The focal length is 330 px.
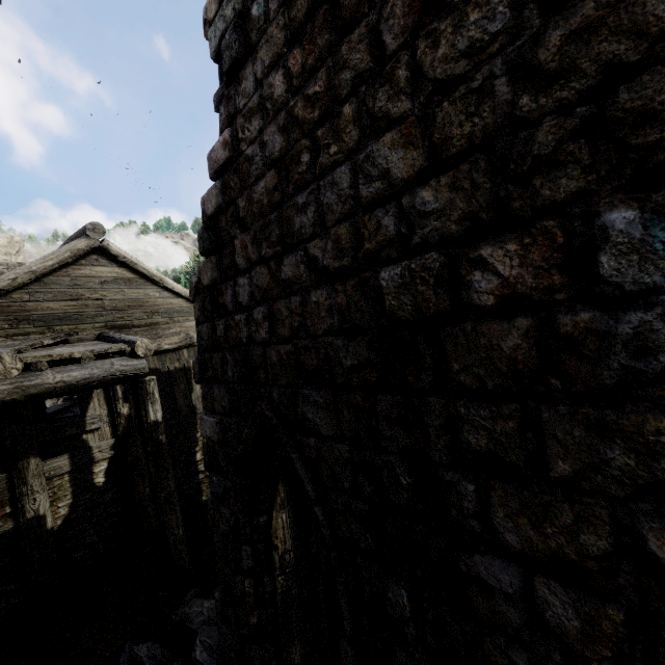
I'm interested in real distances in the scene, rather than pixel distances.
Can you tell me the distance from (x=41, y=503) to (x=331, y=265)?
9.02 metres

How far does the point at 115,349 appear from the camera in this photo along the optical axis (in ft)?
24.2

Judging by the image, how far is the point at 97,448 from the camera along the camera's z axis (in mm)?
8453

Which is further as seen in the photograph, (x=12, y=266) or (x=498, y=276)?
(x=12, y=266)

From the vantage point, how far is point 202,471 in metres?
10.5

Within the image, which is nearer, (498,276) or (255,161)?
(498,276)

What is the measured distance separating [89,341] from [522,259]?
9975 millimetres

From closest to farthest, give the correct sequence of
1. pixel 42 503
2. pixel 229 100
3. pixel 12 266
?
1. pixel 229 100
2. pixel 42 503
3. pixel 12 266

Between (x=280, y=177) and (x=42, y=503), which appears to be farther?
(x=42, y=503)

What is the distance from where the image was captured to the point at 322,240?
2.65 meters

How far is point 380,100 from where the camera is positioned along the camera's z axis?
7.03 ft

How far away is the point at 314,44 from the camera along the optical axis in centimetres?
260

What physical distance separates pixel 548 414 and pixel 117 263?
10.7m

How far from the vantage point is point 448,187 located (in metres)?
1.83

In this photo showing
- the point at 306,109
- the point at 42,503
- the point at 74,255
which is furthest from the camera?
the point at 74,255

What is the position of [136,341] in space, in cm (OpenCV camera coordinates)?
(-445, 20, 755)

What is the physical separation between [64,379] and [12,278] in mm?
3172

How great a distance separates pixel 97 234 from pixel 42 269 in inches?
59.7

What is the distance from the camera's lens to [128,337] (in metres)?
7.94

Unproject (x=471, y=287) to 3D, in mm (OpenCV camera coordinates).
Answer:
(734, -239, 1759)

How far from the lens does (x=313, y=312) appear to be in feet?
9.14

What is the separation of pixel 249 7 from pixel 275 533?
5.75 metres

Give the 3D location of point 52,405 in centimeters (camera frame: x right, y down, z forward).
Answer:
(-1097, 287, 1303)
